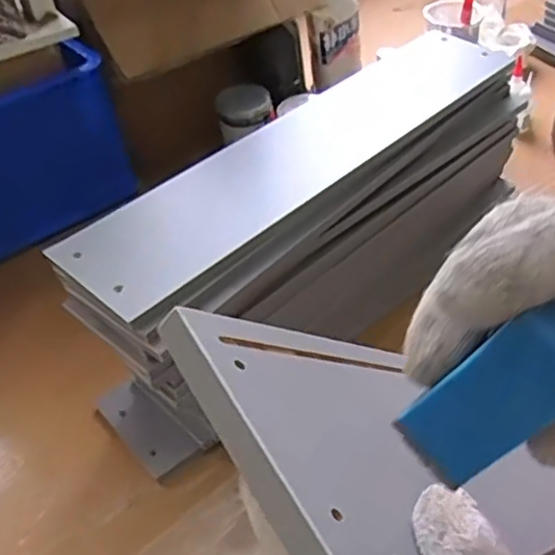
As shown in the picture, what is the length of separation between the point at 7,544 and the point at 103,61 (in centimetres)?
61.1

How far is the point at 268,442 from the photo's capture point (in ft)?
0.696

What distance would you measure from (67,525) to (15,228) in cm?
42.9

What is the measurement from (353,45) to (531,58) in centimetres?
37.5

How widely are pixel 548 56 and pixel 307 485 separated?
1.266 m

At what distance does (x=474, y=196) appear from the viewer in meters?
0.993

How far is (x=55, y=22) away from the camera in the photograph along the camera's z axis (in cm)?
90.2

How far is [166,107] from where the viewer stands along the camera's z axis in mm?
1073

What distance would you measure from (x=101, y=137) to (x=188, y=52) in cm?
17.0

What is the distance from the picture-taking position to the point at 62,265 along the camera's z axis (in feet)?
2.074

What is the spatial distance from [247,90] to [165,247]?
1.290 feet

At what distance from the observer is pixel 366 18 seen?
1.489 metres

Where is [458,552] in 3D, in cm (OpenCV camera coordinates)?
(5.8, 8.7, 20.5)

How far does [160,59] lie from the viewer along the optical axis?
3.168ft

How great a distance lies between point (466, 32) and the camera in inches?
38.90

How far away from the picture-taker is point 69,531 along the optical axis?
68.9 centimetres

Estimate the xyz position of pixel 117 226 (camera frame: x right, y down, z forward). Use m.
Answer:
(-0.149, -0.050, 0.694)

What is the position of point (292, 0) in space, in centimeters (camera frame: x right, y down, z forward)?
(2.9, -42.5, 104.6)
